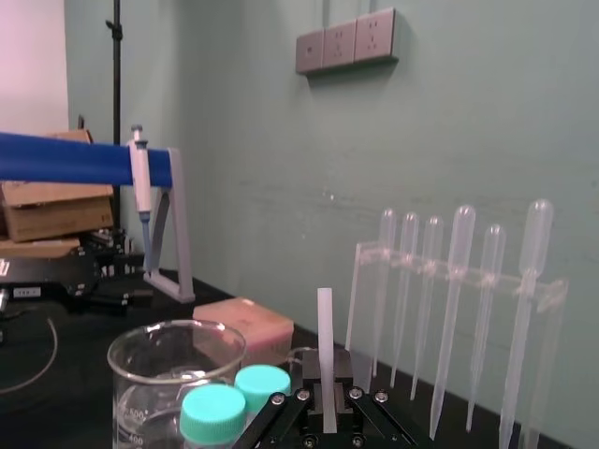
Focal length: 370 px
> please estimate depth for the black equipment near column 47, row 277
0.360 metres
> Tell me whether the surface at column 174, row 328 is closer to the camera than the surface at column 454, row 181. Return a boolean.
True
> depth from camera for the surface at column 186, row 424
0.183 metres
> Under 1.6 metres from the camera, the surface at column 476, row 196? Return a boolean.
True
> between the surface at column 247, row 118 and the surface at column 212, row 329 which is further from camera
The surface at column 247, row 118
